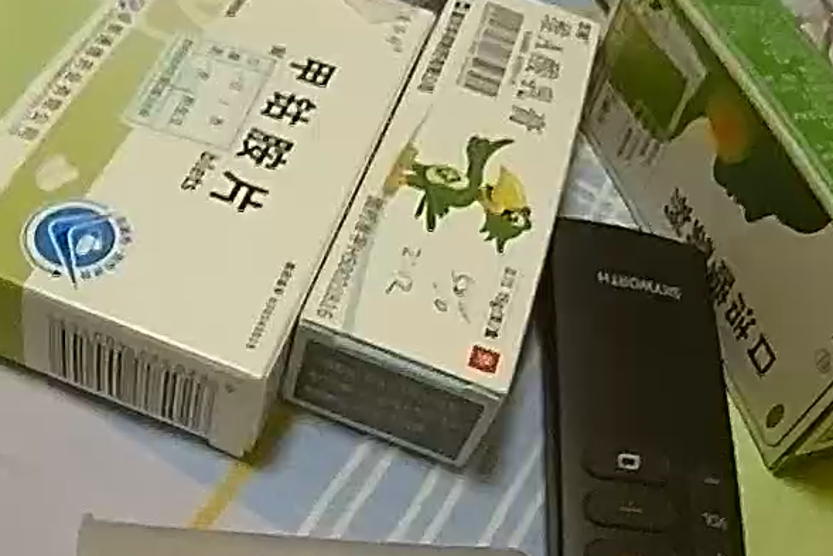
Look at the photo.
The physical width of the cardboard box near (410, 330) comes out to thirty-eight millimetres.
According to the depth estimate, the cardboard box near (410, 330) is one hundred eighty-five millimetres from the camera.
